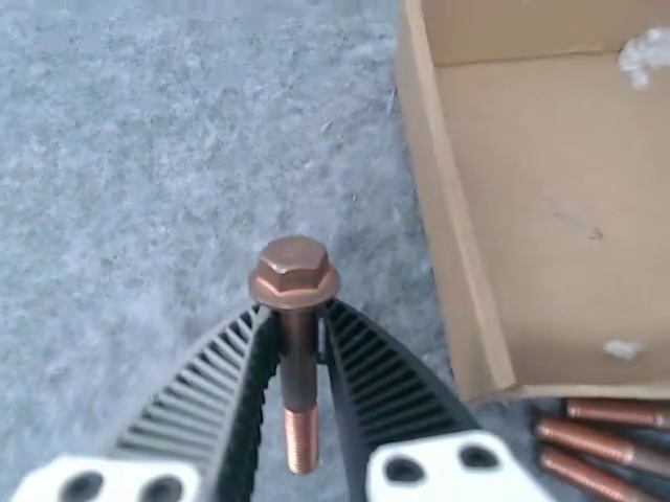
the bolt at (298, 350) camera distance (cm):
11.7
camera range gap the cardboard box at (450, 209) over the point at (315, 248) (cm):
4.1
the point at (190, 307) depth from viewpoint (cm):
18.3
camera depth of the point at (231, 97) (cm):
22.0
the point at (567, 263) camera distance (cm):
18.7
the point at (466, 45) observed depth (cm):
21.3
